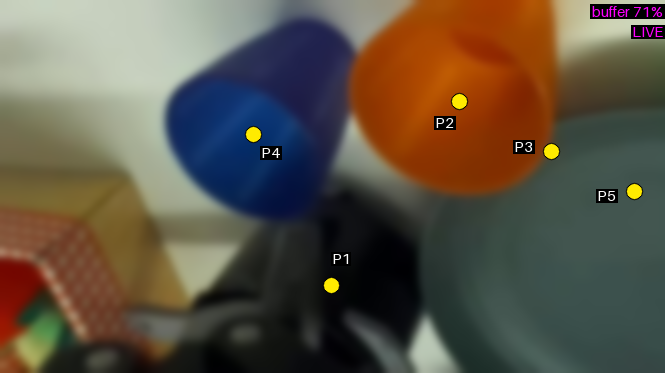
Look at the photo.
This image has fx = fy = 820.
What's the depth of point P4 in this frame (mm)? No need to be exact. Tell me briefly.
From the lens, point P4 is about 421 mm away.
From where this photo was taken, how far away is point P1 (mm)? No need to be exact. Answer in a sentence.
The distance from the camera to point P1 comes out to 418 mm.
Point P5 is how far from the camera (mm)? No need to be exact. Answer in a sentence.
From the viewpoint of this photo, point P5 is 391 mm away.
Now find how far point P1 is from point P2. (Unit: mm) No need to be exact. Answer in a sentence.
The distance from point P2 to point P1 is 122 mm.
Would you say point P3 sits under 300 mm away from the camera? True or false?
false
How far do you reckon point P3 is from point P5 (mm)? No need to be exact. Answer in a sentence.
Going straight from point P3 to point P5 covers 45 mm.
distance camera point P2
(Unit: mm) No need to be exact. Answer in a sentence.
The distance from the camera to point P2 comes out to 355 mm.
